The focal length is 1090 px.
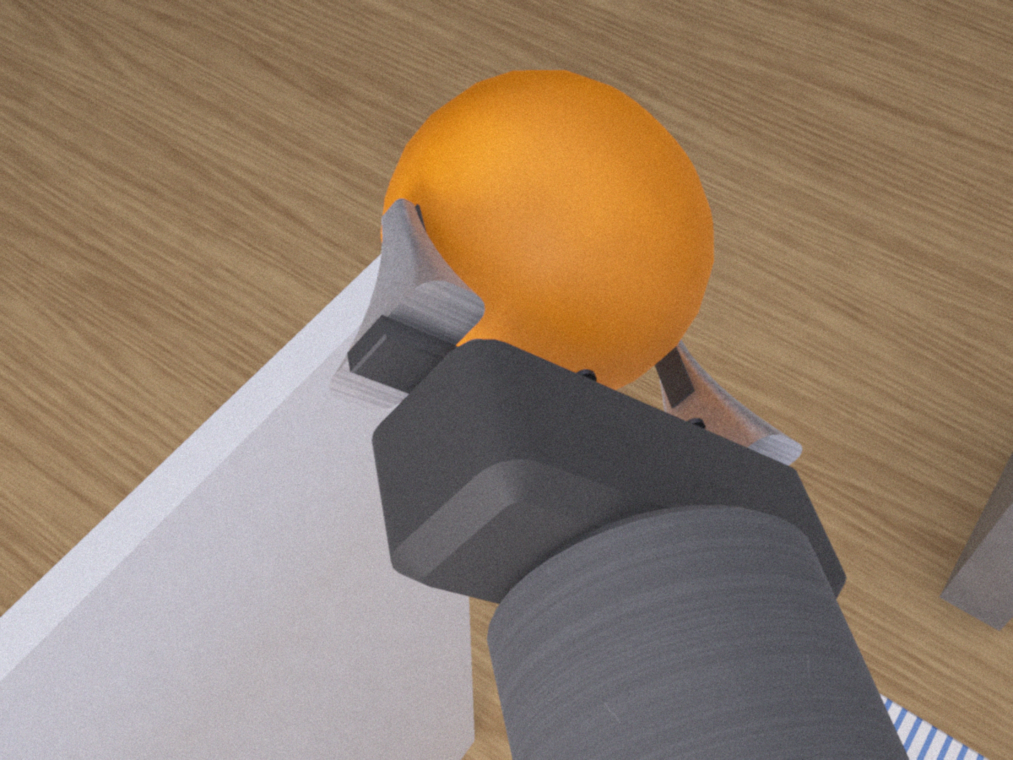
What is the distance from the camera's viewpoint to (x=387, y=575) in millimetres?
700

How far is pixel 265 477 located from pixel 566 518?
1.111ft

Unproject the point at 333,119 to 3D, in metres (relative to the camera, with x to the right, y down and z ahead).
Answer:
(-0.279, -0.421, 1.765)

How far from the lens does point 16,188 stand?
5.460 feet

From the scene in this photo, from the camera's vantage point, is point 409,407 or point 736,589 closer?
point 736,589

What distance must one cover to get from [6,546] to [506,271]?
4.098 ft

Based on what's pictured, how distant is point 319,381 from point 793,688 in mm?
362

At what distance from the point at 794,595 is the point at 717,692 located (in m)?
0.025

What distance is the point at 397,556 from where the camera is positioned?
19.2 centimetres

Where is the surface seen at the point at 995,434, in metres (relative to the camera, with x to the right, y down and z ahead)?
(0.636, 0.071, 1.419)

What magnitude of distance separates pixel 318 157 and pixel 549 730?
161.7cm

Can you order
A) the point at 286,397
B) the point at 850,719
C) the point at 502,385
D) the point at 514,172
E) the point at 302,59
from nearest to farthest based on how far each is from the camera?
the point at 850,719 < the point at 502,385 < the point at 514,172 < the point at 286,397 < the point at 302,59

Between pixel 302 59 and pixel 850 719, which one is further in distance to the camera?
pixel 302 59

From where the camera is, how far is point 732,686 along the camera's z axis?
16.5 centimetres

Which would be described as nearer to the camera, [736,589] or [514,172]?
[736,589]

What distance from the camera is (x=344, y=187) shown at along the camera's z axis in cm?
167.4

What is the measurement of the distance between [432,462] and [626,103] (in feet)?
0.366

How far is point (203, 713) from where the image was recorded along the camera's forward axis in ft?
1.863

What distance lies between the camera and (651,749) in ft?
0.532

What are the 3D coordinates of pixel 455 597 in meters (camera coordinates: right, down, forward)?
(-0.040, 0.170, 0.854)

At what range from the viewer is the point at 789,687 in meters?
0.166

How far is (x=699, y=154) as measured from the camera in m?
1.725

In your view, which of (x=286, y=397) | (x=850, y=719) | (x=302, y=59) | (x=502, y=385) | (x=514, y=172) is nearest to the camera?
(x=850, y=719)
